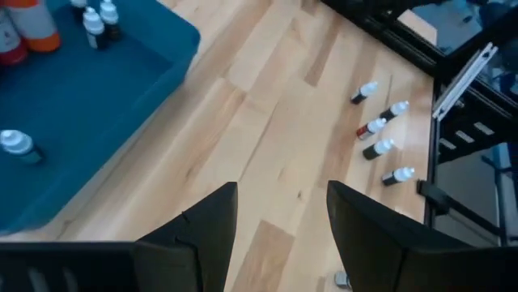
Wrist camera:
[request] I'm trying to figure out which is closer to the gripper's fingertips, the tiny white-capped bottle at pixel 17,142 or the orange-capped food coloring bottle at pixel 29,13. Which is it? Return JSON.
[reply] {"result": "tiny white-capped bottle"}
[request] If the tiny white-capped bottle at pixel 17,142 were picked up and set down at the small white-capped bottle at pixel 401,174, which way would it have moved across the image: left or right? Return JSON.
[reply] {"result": "right"}
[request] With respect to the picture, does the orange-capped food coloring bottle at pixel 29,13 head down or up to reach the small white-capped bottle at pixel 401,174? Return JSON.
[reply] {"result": "down"}
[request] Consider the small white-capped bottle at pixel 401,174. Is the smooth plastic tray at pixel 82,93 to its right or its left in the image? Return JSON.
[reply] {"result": "left"}
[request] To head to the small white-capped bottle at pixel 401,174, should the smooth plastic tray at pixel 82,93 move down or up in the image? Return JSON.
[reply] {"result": "down"}
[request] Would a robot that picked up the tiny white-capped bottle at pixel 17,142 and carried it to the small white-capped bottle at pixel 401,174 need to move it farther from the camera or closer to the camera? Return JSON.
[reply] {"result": "farther"}
